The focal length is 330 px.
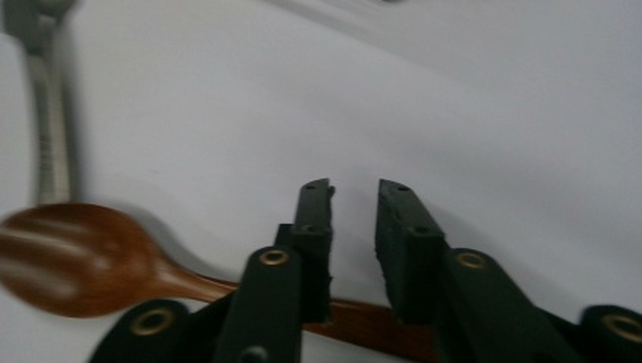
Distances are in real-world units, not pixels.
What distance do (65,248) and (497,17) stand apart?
215 millimetres

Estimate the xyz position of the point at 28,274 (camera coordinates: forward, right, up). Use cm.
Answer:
(11.9, -10.6, -3.3)

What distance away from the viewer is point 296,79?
6.21 inches

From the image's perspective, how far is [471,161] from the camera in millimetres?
135

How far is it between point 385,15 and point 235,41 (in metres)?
0.078

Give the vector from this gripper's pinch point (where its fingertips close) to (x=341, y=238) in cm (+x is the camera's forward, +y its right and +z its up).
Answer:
(1.5, -0.1, -1.3)

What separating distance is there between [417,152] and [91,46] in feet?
0.596

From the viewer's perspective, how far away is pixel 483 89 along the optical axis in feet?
0.481

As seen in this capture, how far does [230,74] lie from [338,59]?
54 mm

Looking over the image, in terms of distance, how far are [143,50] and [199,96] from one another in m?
0.048

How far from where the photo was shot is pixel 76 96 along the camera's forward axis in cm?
16.6

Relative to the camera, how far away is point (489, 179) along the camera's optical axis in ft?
0.431

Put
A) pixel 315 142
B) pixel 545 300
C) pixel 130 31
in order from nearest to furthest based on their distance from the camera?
pixel 545 300
pixel 315 142
pixel 130 31

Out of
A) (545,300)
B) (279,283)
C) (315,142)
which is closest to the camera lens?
(279,283)

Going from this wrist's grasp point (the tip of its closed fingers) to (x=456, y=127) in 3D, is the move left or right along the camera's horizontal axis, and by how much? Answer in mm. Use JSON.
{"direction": "right", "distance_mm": 50}

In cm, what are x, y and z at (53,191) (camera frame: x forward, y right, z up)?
(14.0, -11.4, -0.4)

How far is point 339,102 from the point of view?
0.151m

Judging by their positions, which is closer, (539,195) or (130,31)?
(539,195)

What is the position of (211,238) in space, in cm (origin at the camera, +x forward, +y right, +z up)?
(13.2, -4.4, -2.2)

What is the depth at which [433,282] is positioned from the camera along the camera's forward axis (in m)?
0.072

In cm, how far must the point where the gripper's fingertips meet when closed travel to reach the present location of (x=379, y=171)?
3.2

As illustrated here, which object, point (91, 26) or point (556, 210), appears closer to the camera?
point (556, 210)

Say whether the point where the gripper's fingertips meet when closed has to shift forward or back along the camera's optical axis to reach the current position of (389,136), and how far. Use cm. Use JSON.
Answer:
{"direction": "forward", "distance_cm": 3.0}

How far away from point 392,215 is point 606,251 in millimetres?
95

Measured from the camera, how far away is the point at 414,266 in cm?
7.2

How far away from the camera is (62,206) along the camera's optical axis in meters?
0.122

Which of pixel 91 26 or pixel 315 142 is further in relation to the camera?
pixel 91 26
